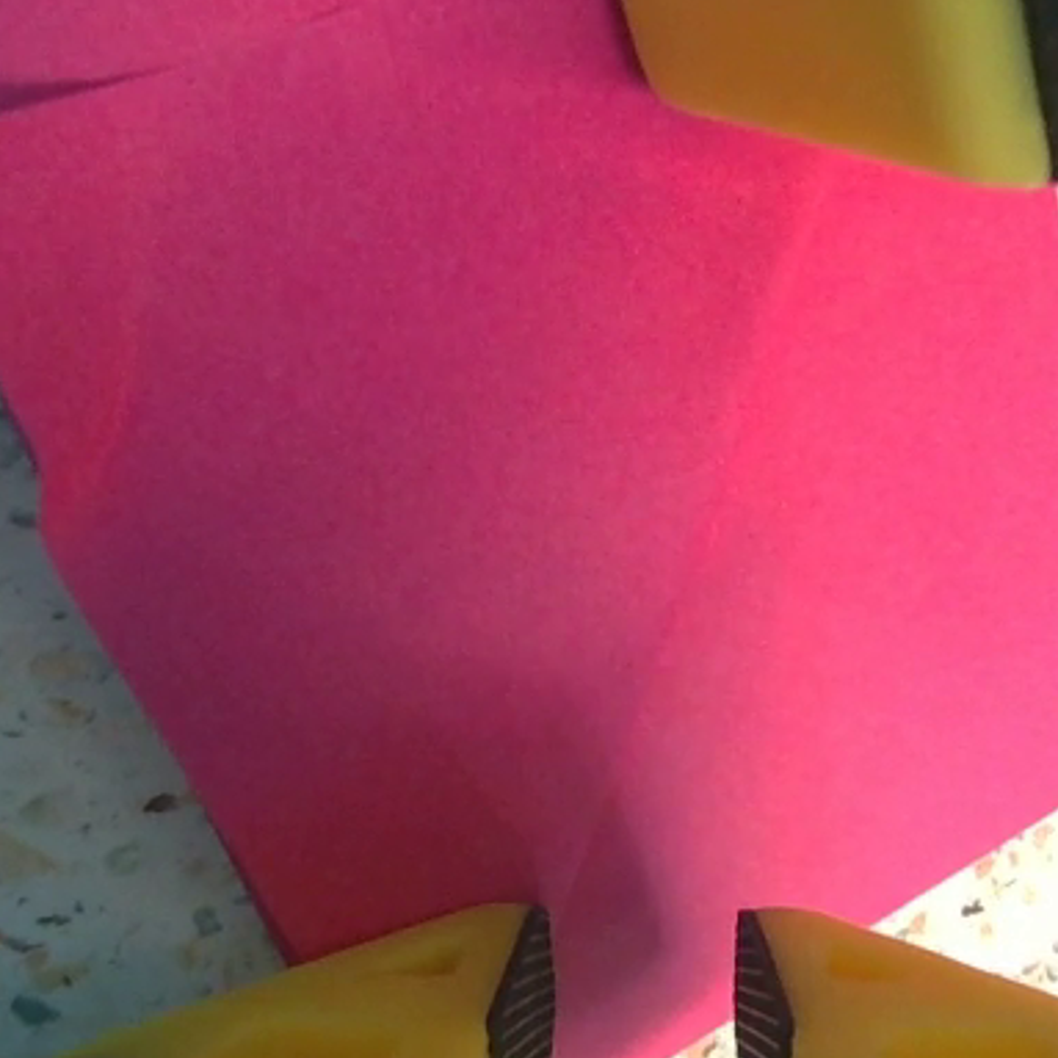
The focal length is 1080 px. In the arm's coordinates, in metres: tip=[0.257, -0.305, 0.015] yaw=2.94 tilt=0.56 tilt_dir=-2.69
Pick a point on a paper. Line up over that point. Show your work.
Paper: at (581, 515)
Where the gripper would land: (615, 930)
Error right in the image ≈ -0.003 m
Error up in the image ≈ 0.038 m
Image right, in the arm's axes = (cos(yaw), sin(yaw)) = (cos(2.94), sin(2.94)) = (-0.980, 0.200)
Image up, in the arm's axes = (-sin(yaw), cos(yaw)) = (-0.200, -0.980)
Move = error right * image right + error up * image up = -0.003 * (-0.980, 0.200) + 0.038 * (-0.200, -0.980) = (-0.005, -0.038) m
Target = tip + move = (0.257, -0.305) + (-0.005, -0.038) = (0.252, -0.343) m
Length of the move = sqrt((-0.005)^2 + (-0.038)^2) = 0.038 m
Lined up before moving (within 0.02 m)? 0.038 >= 0.02, so no
